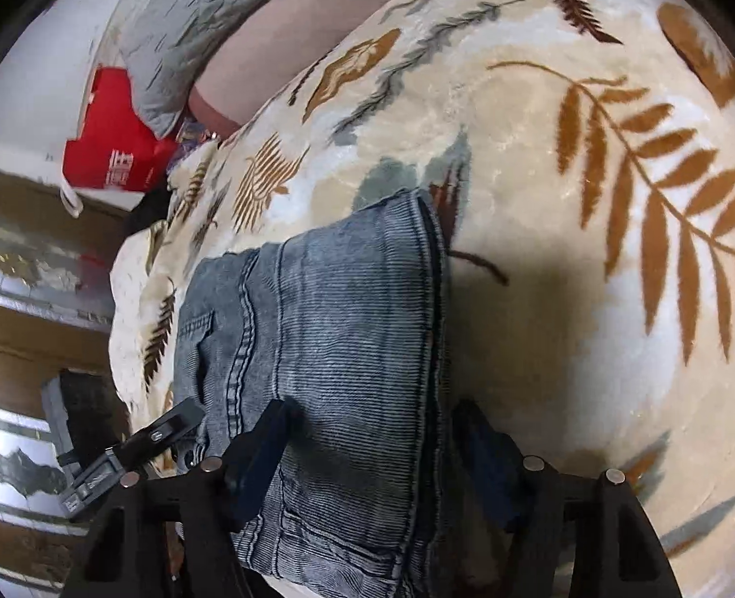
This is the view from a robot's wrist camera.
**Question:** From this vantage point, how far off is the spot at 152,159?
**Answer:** The spot at 152,159 sits about 586 millimeters away.

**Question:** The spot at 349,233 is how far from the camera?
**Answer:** Maybe 123 millimeters.

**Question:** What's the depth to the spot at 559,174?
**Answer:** 94 millimeters or so.

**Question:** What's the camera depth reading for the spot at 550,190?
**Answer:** The spot at 550,190 sits about 96 millimeters away.

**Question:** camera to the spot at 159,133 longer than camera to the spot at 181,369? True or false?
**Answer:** True

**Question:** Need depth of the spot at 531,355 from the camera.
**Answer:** Somewhere near 94 millimeters.

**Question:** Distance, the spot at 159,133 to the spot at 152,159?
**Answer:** Around 86 millimeters, point to point.

